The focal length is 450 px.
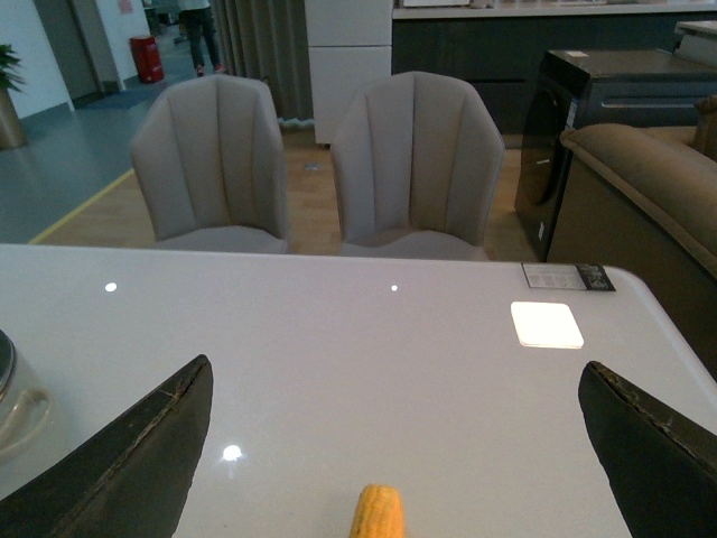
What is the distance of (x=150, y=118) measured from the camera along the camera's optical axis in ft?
4.014

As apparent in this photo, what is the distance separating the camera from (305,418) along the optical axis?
51.0 cm

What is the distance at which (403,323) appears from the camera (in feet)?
2.151

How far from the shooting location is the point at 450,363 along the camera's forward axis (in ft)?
1.916

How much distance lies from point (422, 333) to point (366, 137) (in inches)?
28.19

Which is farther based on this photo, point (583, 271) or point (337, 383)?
point (583, 271)

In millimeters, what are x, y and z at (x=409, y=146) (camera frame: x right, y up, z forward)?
(139, 350, 1221)

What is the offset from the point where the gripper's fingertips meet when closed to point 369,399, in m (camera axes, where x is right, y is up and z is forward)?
(0.005, -0.127, 0.432)

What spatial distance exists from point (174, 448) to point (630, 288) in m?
0.801

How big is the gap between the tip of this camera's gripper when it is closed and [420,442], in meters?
0.417

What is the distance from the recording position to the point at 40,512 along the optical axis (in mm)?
59

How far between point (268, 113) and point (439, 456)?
1.036 meters

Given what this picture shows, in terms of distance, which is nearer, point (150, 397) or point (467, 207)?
point (150, 397)

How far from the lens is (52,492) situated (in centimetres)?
6.2

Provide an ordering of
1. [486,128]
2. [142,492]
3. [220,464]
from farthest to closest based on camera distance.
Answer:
[486,128] → [220,464] → [142,492]

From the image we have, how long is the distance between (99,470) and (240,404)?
1.605 ft

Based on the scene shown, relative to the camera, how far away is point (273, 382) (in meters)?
0.556

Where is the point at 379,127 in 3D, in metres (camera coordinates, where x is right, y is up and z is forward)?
(0.055, 0.390, 1.185)

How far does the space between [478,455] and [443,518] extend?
0.274ft

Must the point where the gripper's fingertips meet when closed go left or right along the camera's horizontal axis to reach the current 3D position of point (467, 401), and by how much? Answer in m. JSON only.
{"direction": "right", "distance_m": 0.122}

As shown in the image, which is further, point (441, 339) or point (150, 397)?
point (441, 339)

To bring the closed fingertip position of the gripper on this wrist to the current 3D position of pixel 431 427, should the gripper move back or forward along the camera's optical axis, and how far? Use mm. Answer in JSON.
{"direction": "forward", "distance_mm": 398}

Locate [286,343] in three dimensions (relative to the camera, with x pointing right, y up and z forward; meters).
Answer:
(-0.100, -0.096, 0.620)

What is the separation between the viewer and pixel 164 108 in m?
1.224

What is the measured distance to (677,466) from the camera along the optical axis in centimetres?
7.3

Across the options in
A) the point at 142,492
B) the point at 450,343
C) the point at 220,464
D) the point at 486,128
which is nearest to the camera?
the point at 142,492

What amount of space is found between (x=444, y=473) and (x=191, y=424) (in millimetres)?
417
